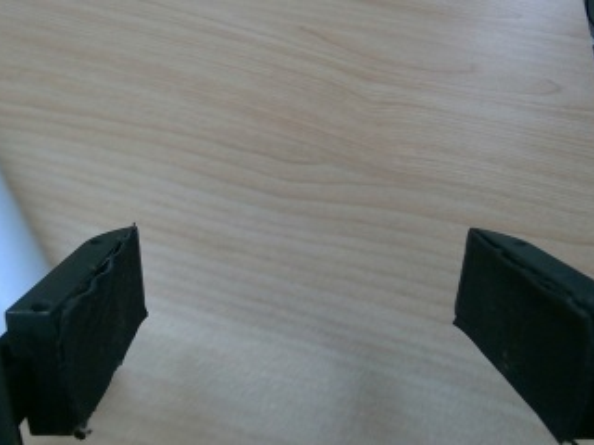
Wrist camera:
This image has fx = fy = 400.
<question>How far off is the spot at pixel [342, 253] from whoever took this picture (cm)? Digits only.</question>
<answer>15.5</answer>
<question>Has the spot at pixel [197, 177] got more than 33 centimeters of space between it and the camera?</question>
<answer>No</answer>
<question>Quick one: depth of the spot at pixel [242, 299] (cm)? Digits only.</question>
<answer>14.0</answer>
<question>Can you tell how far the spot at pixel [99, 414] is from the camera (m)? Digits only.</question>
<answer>0.116</answer>
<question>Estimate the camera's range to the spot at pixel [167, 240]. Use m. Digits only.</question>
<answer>0.149</answer>
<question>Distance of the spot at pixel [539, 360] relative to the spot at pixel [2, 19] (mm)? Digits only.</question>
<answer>283</answer>
